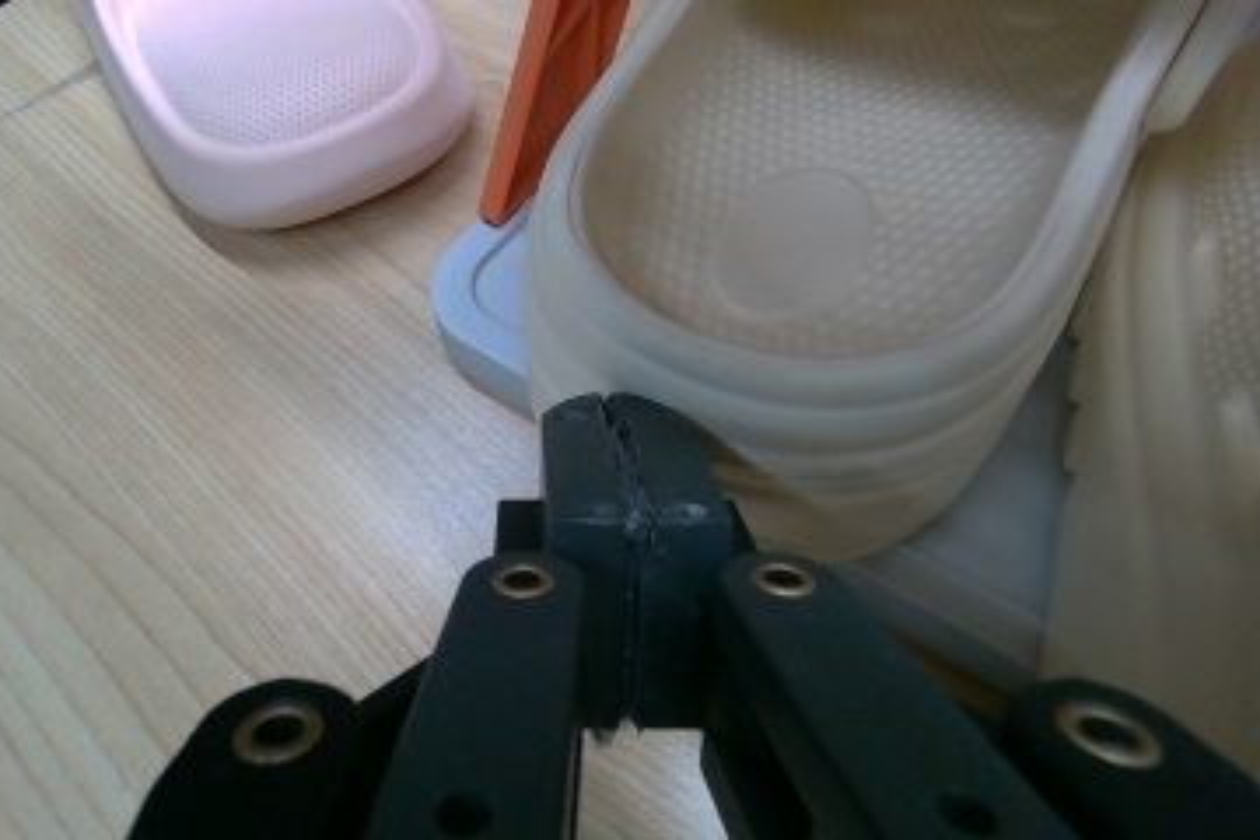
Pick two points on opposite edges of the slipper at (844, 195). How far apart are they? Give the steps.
True span ≈ 7.8 cm
Endpoints: (615, 65), (1062, 318)
Span in pixels = √((1062 - 615)² + (318 - 65)²) = 514 px
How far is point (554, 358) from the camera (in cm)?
10.5
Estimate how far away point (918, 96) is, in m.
0.136
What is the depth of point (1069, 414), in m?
0.145
